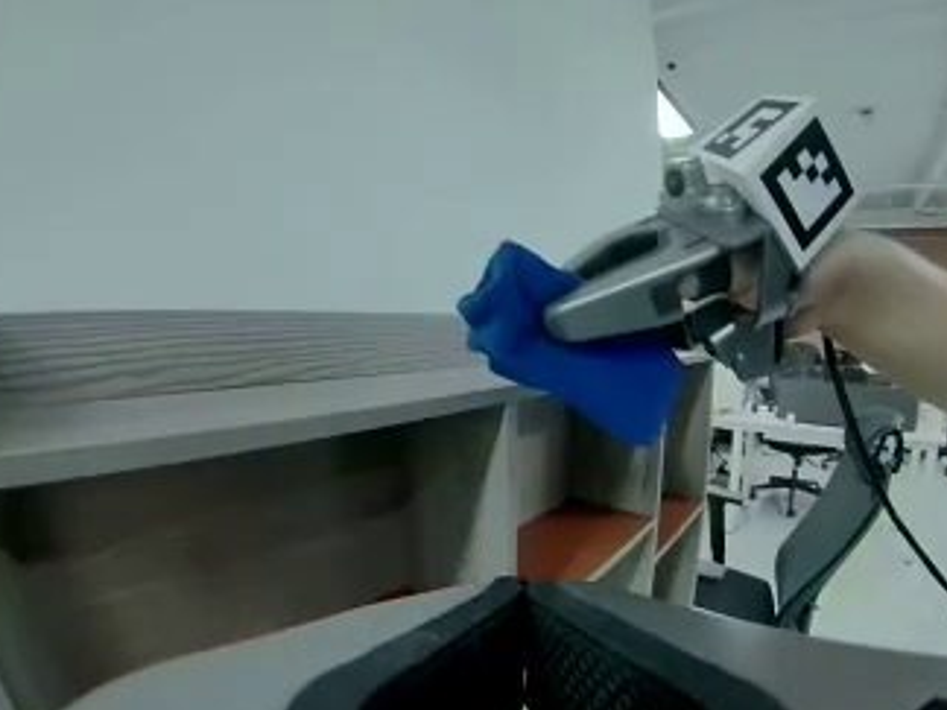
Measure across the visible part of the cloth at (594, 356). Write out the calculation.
True size ≈ 13.5 cm
Edges: (475, 292), (673, 399)
Size in pixels = sqrt((673 - 475)^2 + (399 - 292)^2) = 225 px
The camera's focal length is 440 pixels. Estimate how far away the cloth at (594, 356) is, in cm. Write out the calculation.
Distance = focal length * true size / size in pixels = 440 * 13.5 / 225 = 26.4 cm
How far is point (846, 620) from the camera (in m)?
1.731
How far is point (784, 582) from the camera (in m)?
1.092
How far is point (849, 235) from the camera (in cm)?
22.1
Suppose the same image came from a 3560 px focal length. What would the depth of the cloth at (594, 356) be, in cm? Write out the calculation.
Distance = focal length * true size / size in pixels = 3560 * 13.5 / 225 = 213.6 cm
